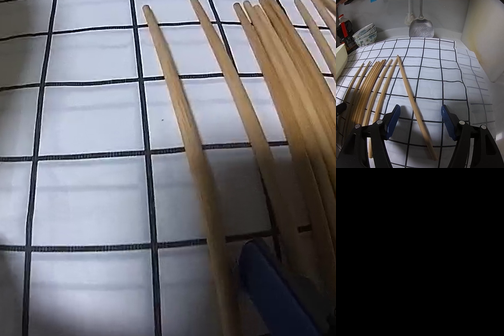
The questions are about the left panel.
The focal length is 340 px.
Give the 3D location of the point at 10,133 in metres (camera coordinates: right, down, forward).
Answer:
(-0.070, -0.015, 0.140)

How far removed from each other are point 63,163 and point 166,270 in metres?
0.061

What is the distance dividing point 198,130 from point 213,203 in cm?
3.4

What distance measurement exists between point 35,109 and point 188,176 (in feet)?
0.247

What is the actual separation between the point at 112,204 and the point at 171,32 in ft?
0.327

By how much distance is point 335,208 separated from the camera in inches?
5.12

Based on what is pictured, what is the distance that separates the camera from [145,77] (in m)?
0.158

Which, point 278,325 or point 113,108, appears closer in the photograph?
point 278,325

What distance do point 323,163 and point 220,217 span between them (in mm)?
53

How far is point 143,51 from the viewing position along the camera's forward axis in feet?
0.545

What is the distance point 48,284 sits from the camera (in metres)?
0.114

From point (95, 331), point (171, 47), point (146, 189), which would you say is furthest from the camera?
point (171, 47)

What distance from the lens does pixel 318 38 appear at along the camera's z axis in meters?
0.177

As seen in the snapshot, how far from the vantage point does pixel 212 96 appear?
15.5 centimetres

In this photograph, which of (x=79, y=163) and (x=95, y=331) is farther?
(x=79, y=163)

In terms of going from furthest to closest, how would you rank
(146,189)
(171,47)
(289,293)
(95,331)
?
(171,47)
(146,189)
(95,331)
(289,293)

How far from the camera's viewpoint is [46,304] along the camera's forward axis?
111mm

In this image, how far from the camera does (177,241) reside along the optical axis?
125 millimetres

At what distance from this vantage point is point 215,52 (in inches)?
6.57

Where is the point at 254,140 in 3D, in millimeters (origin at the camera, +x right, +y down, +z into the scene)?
(38, -11, 145)

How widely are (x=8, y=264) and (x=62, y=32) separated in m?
0.125

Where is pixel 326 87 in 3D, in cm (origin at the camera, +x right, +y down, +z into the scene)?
(8.3, -3.9, 15.7)
